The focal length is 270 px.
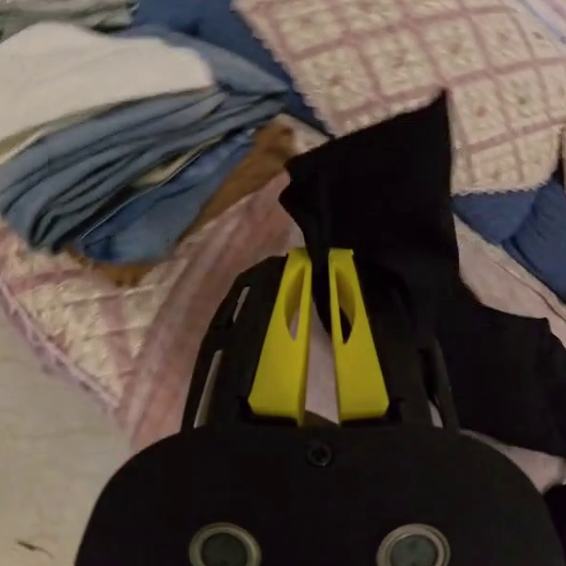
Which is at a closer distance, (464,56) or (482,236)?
(464,56)

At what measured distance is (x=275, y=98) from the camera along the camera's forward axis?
644mm

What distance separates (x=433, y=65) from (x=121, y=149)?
3.599ft

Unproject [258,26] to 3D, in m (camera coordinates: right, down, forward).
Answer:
(-0.142, -0.994, 0.745)

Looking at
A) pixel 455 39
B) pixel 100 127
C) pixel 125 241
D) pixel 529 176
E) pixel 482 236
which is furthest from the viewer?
pixel 482 236

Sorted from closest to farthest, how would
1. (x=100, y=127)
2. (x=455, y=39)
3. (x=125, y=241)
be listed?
1. (x=100, y=127)
2. (x=125, y=241)
3. (x=455, y=39)

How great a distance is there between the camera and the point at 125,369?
427mm

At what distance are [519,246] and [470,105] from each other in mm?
822

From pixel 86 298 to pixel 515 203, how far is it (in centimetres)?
157.5

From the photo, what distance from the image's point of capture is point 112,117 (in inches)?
11.01

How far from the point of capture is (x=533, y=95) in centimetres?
61.9

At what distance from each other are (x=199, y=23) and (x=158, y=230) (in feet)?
3.534

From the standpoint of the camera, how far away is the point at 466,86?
2.278 ft

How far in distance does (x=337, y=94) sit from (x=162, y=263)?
86.7 centimetres

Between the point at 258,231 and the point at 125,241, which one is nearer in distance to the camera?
the point at 125,241

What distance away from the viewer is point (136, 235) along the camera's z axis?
0.437 metres

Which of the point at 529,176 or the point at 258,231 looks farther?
the point at 529,176

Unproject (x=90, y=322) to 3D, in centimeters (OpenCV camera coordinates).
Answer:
(-36.3, 8.2, 43.3)

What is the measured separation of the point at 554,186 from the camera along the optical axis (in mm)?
831

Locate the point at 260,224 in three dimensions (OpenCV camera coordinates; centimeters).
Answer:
(-5.7, -14.2, 64.1)

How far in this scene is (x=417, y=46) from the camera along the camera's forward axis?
67.4 centimetres

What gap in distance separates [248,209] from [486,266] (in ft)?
3.248

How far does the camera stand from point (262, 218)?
0.653 meters
